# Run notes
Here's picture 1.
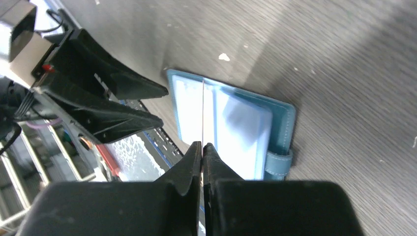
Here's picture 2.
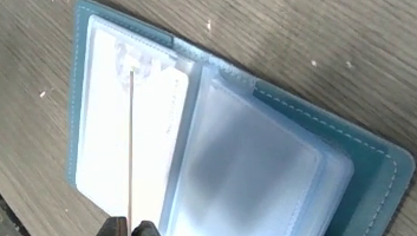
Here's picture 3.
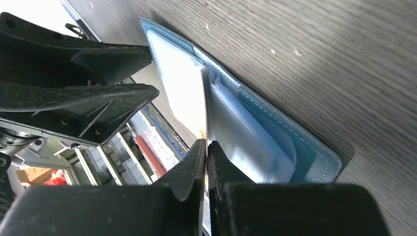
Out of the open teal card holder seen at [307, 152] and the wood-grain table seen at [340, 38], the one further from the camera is the open teal card holder.
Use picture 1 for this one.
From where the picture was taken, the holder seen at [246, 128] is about 18.5 centimeters away.
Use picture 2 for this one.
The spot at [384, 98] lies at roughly 15.9 centimeters from the camera.
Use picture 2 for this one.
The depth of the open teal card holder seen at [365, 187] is 16.3 centimeters.
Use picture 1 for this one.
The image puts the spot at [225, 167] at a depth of 9.7 centimeters.
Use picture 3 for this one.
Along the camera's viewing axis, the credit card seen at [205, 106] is 15.2 centimeters out.
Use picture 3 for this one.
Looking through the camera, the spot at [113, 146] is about 427.3 centimeters away.
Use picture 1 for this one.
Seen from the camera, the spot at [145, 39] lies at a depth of 28.0 centimeters.
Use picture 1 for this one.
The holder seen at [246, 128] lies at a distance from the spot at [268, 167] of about 3.8 centimeters.
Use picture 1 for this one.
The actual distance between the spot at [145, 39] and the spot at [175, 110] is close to 10.2 centimeters.
